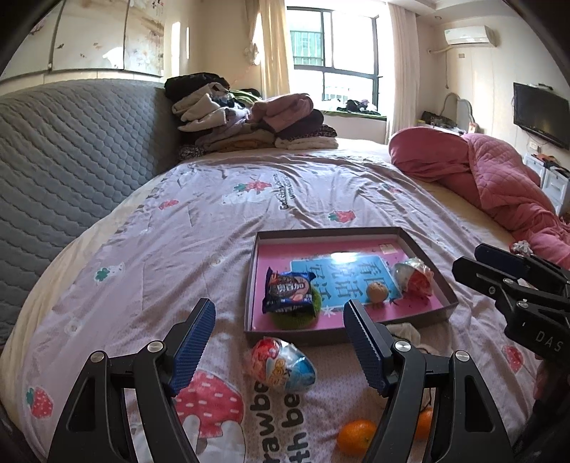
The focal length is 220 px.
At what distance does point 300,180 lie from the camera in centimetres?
69.6

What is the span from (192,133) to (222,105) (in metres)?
0.256

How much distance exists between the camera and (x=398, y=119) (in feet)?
7.564

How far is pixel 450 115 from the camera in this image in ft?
7.009

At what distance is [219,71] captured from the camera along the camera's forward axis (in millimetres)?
2010

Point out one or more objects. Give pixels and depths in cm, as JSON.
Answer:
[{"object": "bed", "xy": [214, 228], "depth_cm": 47.5}, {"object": "foil-wrapped egg", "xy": [281, 363], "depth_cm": 18.1}, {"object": "walnut", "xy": [377, 292], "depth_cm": 27.9}]

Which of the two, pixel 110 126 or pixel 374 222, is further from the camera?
pixel 110 126

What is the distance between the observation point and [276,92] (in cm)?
212.9

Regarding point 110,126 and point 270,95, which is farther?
point 270,95

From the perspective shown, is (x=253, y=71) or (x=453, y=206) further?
(x=253, y=71)

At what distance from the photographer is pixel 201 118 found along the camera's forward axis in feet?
3.593

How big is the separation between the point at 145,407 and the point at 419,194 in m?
0.774

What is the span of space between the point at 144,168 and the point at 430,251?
3.735 feet

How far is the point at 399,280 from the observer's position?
29.2 cm

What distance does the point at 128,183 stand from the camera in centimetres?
74.0

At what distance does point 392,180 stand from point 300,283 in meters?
0.648

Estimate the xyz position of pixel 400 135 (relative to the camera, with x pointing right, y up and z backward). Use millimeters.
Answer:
(540, 492, -805)

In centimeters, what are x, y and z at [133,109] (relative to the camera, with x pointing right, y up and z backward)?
(-71.8, 65.5, -73.7)
